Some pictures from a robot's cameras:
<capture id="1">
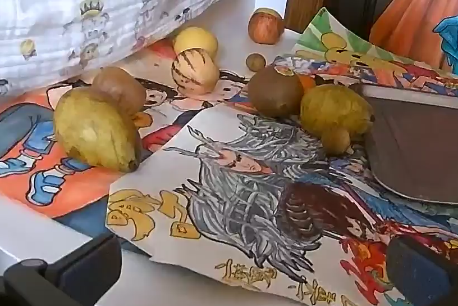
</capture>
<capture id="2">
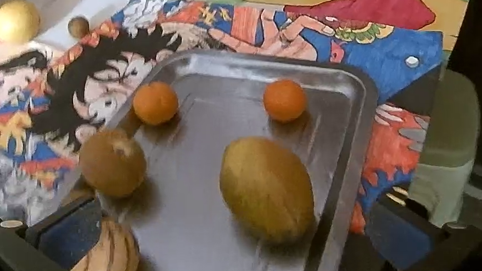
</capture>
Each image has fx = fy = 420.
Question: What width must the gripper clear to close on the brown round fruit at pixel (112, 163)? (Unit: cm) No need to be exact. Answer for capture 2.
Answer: 5 centimetres

